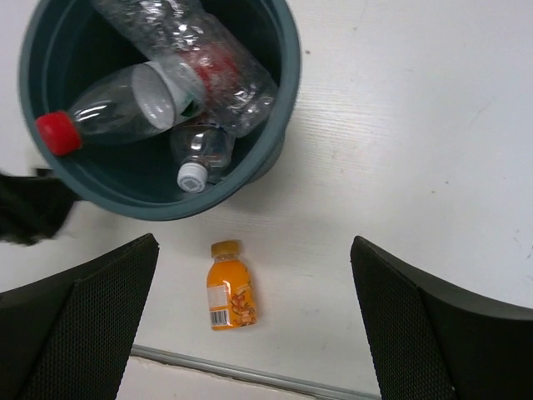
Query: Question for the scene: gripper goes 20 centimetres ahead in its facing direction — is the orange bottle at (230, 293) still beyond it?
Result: no
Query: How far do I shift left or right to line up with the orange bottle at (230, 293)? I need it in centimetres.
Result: 4.3 centimetres left
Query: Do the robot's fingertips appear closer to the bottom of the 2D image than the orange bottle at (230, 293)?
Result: no
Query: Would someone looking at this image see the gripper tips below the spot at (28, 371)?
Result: no
